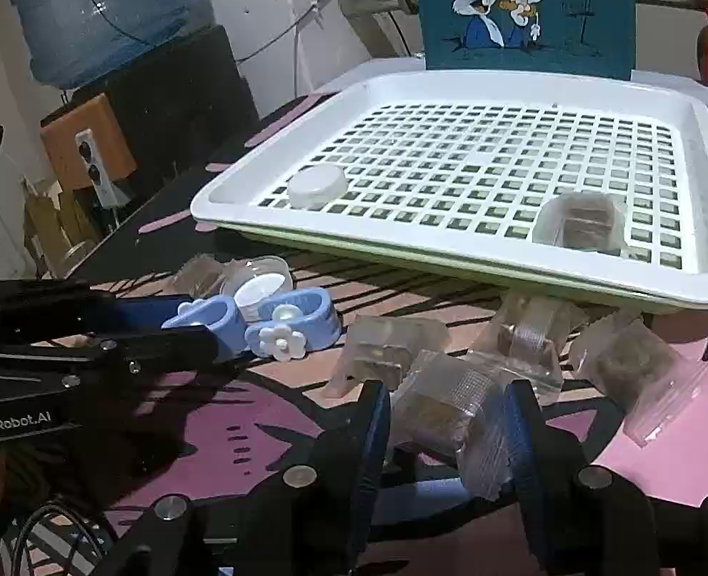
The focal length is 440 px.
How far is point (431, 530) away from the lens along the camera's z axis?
0.126 m

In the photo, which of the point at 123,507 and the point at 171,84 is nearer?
the point at 123,507

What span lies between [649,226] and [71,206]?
1.033 meters

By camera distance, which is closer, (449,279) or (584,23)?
(449,279)

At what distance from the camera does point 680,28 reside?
0.966 meters

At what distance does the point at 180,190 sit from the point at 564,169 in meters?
0.335

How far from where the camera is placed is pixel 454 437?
11.4cm

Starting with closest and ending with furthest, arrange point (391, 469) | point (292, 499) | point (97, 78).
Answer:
1. point (292, 499)
2. point (391, 469)
3. point (97, 78)

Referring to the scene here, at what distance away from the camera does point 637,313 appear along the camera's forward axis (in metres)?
0.145

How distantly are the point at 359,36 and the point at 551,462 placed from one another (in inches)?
28.58

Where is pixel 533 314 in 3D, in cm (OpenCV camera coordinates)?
(6.8, 1.0, 15.8)

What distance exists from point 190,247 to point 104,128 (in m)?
0.259

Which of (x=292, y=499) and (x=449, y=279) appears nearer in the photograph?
(x=292, y=499)

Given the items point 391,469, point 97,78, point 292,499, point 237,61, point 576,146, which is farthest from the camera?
point 237,61

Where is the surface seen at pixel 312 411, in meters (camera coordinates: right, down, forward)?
(-0.018, 0.050, 0.176)

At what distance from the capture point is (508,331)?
0.157 meters

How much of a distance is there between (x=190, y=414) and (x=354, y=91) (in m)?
0.318

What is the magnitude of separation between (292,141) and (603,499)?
326 millimetres

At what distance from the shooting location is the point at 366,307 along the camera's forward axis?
214 millimetres

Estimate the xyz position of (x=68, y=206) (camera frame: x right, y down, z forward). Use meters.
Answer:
(-0.661, -0.175, 0.836)

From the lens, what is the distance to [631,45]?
35.1 centimetres

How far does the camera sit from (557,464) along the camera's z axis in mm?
74

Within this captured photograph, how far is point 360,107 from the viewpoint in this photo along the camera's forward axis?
1.282 ft
